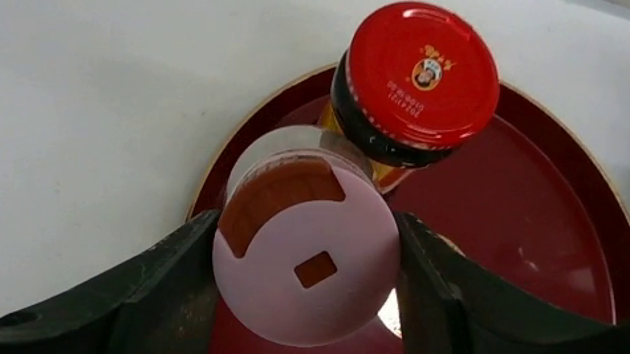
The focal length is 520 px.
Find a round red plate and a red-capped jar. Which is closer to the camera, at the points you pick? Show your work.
Round red plate: at (520, 198), depth ≈ 36.1 cm
Red-capped jar: at (414, 92), depth ≈ 20.6 cm
Comparison: 20.6 < 36.1
Answer: red-capped jar
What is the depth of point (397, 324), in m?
0.312
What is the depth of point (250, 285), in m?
0.123
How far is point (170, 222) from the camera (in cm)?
30.2
